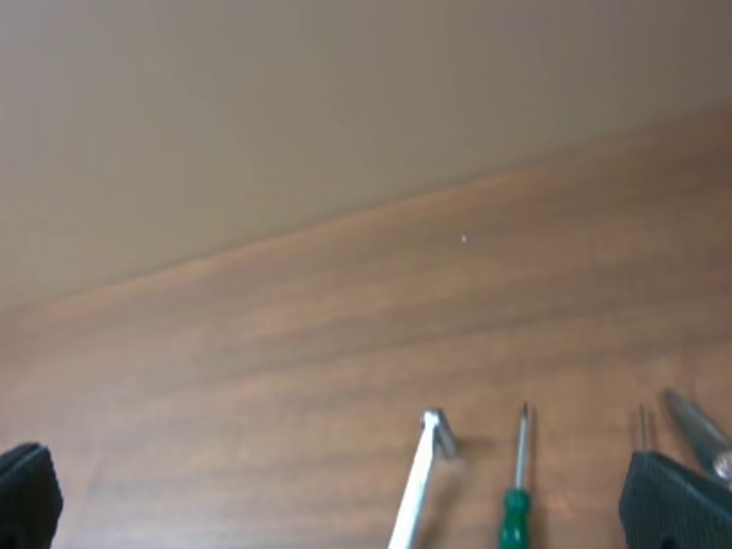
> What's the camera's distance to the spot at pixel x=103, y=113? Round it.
24 in
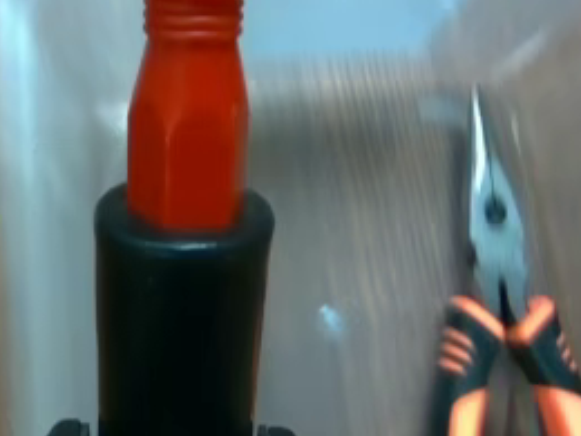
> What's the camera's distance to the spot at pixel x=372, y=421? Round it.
10 in
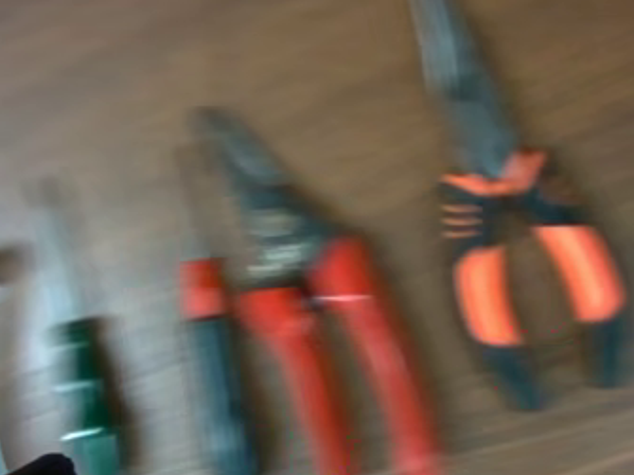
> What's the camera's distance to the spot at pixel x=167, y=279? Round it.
10 in
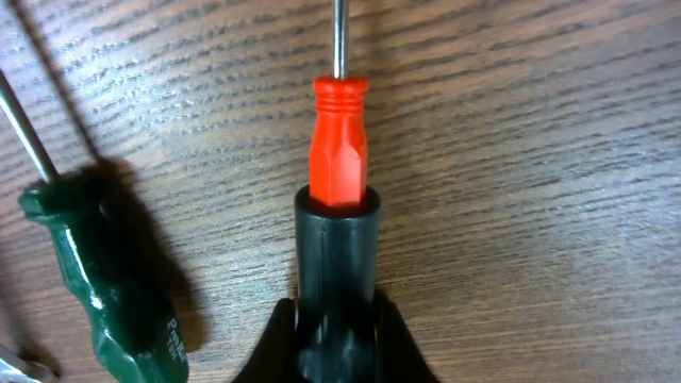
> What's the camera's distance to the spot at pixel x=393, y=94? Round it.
3 in
